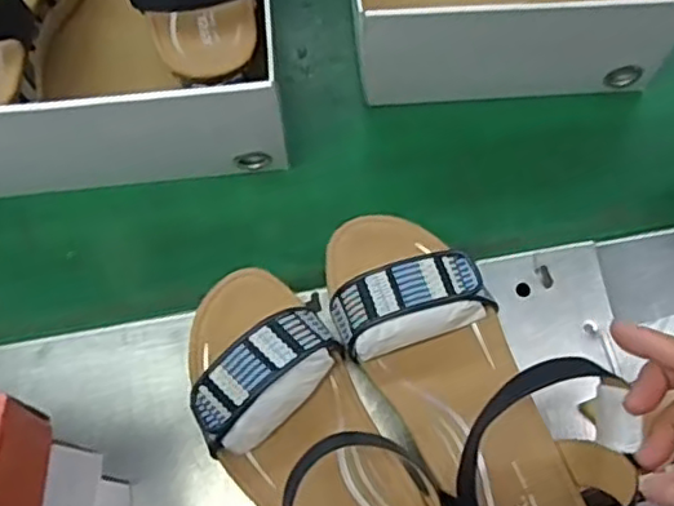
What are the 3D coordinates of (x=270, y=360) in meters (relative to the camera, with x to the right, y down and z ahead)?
(-0.035, 0.058, 0.399)

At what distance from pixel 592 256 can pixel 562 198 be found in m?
0.051

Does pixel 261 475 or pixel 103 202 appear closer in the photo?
pixel 261 475

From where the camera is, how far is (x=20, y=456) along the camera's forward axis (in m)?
0.263

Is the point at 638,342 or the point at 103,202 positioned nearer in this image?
the point at 638,342

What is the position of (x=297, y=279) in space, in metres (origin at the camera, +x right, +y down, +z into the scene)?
(-0.026, 0.018, 0.502)

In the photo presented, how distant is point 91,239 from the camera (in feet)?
1.684

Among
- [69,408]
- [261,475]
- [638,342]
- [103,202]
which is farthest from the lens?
[103,202]

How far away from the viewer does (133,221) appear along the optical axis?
519 mm

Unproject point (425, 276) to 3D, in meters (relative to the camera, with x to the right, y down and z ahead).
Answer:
(0.050, 0.014, 0.414)

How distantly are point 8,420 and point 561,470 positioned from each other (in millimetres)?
262

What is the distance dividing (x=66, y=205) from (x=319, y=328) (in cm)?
21.4

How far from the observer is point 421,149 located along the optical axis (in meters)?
0.529

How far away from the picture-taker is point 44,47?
0.548 meters

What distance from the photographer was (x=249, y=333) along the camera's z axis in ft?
1.337

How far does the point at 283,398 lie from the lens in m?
0.405

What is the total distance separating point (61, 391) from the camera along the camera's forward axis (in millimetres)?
478

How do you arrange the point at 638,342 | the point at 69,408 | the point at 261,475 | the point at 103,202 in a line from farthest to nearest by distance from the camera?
the point at 103,202 → the point at 69,408 → the point at 261,475 → the point at 638,342

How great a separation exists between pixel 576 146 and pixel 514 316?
148mm

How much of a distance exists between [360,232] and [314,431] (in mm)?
120

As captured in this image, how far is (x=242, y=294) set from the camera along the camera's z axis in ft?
1.446

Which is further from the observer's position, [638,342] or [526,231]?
[526,231]

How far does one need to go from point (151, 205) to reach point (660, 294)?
352 millimetres
